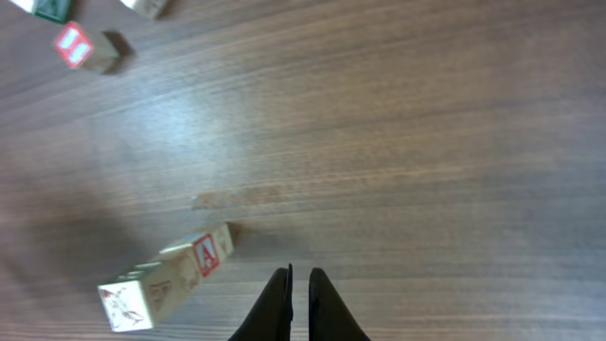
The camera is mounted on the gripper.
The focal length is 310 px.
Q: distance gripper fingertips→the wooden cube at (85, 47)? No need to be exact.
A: 29 centimetres.
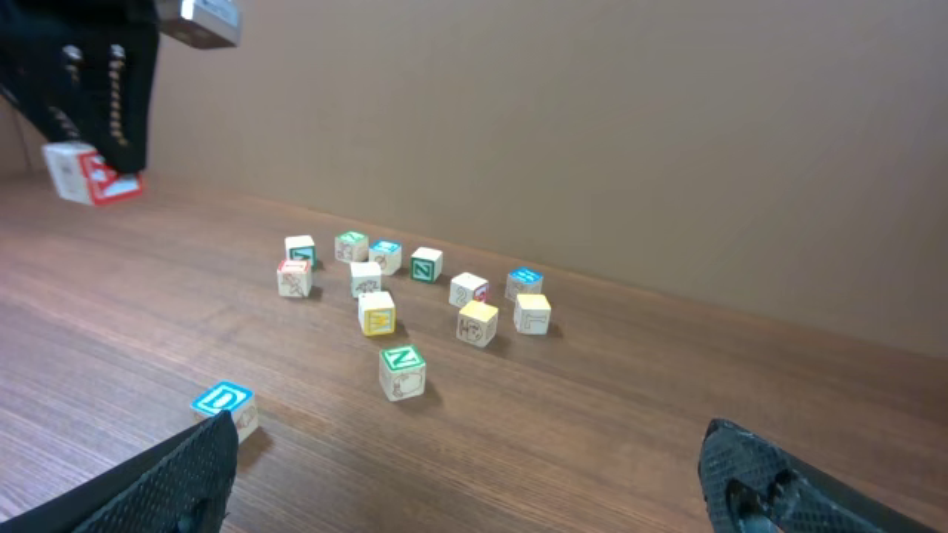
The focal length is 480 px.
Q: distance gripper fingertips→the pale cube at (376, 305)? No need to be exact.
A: 37 centimetres.
